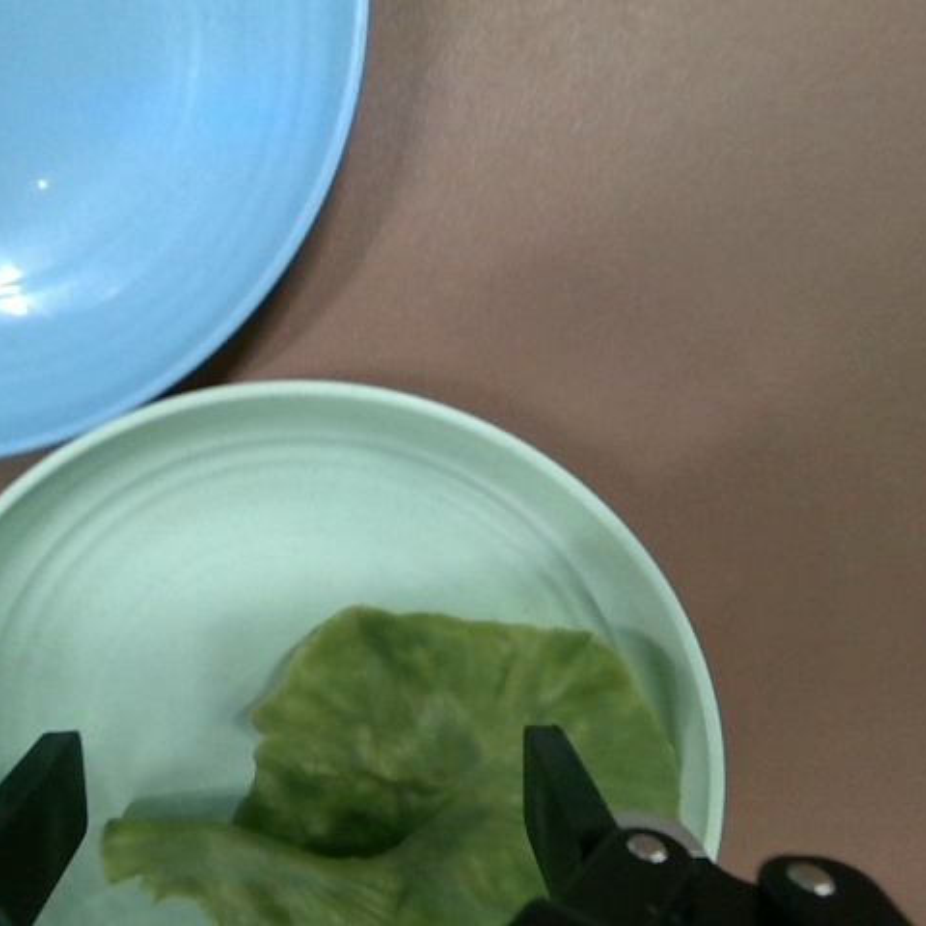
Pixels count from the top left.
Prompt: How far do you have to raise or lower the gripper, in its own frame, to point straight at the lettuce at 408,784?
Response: Down by 0.024 m

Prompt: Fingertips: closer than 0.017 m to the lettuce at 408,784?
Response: No

